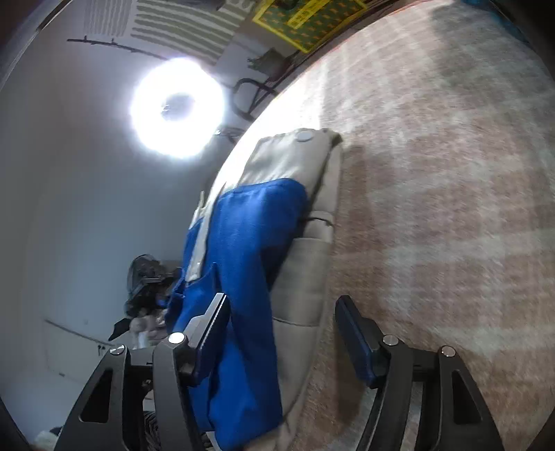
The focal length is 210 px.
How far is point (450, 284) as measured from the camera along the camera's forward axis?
0.217 feet

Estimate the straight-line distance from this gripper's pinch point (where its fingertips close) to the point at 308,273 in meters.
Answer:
0.022

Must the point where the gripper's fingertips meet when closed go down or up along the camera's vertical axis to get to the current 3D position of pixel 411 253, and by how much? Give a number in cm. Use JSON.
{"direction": "up", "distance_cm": 2.9}

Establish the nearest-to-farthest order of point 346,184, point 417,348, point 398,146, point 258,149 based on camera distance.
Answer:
1. point 417,348
2. point 398,146
3. point 346,184
4. point 258,149

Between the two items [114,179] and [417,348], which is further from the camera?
[114,179]

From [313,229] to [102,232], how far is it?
8.753 ft

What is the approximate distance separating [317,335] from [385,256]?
6.3 cm

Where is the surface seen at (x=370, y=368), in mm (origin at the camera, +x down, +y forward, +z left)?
(47, 62, -33)

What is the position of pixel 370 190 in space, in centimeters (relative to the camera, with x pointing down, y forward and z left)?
(-2.9, 12.0, -5.5)

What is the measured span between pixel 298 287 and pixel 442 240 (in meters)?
0.085

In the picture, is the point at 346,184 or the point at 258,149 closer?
the point at 346,184

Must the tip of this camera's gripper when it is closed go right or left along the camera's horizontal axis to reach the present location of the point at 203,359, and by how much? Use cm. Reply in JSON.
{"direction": "left", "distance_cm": 3.2}

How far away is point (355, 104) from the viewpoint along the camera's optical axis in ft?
0.514

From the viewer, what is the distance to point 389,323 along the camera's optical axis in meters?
0.086

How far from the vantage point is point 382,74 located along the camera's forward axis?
13.8 centimetres

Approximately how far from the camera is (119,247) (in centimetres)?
195.8

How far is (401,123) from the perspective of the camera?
0.364 feet

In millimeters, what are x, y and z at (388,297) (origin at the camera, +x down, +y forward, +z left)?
(29, 91, -52)

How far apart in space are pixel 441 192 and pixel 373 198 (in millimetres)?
43

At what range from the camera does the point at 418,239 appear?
8.6cm

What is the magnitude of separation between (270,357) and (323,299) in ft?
0.157

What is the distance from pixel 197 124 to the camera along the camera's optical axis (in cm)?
60.5

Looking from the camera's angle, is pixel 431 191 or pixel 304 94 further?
pixel 304 94

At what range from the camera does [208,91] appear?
544 mm

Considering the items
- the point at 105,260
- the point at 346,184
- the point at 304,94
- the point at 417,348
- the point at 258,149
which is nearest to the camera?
the point at 417,348

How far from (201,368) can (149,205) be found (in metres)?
2.623

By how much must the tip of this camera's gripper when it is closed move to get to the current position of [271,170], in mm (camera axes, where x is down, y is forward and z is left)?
(-90, 33, 8)
